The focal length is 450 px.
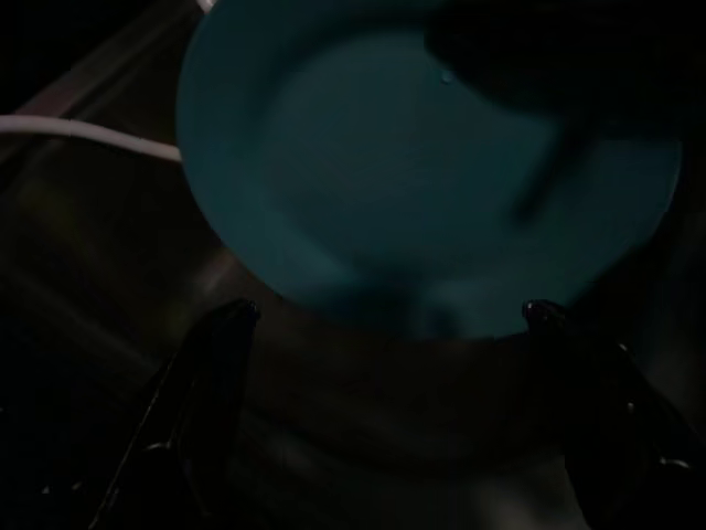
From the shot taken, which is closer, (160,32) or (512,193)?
(512,193)

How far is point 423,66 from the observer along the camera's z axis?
0.162 metres

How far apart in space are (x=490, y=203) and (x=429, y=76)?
0.182 ft

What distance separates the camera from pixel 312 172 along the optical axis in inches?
7.80

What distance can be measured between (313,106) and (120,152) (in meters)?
0.226

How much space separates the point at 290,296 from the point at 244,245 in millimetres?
31

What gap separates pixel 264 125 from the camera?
7.37 inches

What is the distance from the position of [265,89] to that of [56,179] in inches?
8.35

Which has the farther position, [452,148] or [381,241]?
[381,241]

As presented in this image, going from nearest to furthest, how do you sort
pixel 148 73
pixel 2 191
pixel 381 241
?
pixel 381 241 < pixel 2 191 < pixel 148 73

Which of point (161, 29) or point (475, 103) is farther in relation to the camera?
point (161, 29)

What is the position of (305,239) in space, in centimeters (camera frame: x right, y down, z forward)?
(-2.4, -1.0, 21.1)

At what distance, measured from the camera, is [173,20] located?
374mm

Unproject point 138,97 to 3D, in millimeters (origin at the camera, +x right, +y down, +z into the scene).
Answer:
(-173, -128, 353)

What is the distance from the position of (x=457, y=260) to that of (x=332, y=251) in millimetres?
60

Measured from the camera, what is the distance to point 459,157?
16.8cm

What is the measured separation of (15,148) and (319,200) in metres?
0.232

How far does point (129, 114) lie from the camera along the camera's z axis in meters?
0.348

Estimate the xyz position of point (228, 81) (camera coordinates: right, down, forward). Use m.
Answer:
(-0.050, -0.070, 0.174)

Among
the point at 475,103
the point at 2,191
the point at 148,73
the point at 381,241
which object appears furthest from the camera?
the point at 148,73

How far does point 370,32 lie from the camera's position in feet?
0.525

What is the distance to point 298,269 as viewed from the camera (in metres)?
0.205

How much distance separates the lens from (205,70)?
0.560 ft
